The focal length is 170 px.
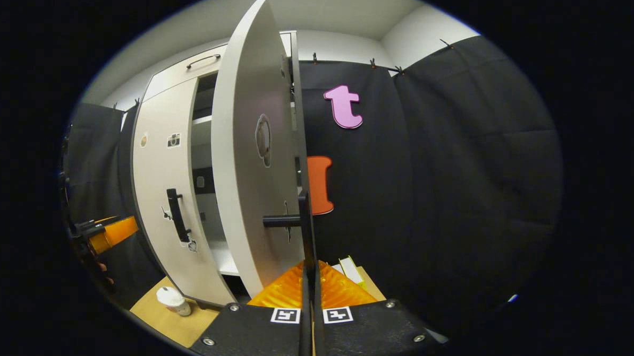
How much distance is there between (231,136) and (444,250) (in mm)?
490

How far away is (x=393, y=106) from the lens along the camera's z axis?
445 mm

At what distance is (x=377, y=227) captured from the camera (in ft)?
1.427

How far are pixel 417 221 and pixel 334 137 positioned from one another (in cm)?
35.7

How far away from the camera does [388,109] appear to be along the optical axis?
44.3 centimetres

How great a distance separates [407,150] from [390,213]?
0.210m

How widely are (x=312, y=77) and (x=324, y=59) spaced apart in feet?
0.400

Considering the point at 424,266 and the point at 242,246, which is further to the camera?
the point at 424,266

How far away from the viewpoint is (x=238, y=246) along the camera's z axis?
3.37 inches

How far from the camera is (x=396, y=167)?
0.442 metres

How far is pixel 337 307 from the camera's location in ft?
0.205

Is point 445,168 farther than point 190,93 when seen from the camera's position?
Yes

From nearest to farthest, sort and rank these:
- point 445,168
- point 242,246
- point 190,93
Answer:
1. point 242,246
2. point 190,93
3. point 445,168

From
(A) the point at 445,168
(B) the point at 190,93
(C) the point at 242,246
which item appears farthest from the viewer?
(A) the point at 445,168

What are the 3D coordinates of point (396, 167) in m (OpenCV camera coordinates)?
(0.225, -0.036, 0.442)

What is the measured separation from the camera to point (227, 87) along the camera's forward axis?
2.99 inches

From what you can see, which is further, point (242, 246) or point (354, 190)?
point (354, 190)

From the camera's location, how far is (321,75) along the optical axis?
0.418m

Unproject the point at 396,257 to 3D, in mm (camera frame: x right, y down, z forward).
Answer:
(254, 276, 437)

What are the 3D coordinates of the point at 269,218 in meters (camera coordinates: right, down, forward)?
(-0.032, 0.031, 0.108)

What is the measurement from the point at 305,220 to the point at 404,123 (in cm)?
48.9

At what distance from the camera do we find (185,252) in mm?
151

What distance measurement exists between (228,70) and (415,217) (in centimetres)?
53.3
